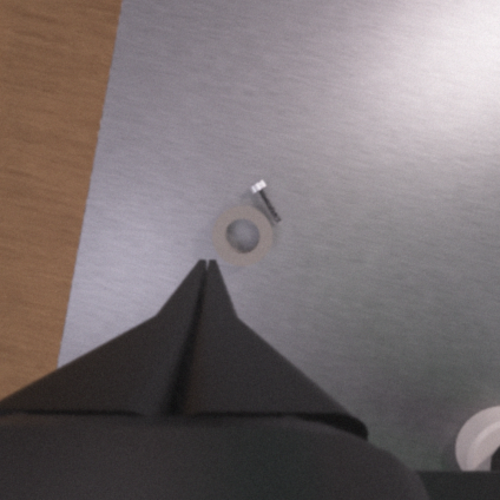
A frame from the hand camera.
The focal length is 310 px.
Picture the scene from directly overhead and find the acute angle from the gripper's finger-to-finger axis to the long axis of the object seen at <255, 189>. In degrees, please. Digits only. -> 58
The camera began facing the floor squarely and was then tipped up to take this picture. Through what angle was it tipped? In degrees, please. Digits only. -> 9
